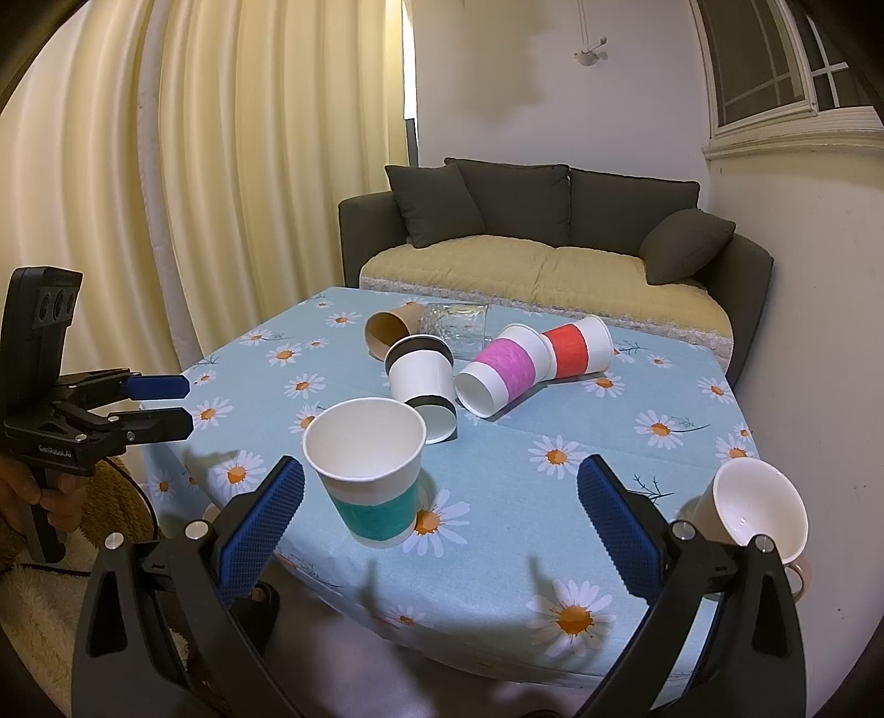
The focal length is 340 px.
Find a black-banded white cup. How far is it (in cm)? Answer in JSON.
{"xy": [419, 365], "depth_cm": 31.8}
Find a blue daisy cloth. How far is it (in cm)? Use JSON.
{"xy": [504, 584], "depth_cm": 18.9}
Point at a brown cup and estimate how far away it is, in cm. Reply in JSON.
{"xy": [385, 327], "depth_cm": 45.5}
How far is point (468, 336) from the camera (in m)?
0.435
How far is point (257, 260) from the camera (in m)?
0.981
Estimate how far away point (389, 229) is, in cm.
110.0
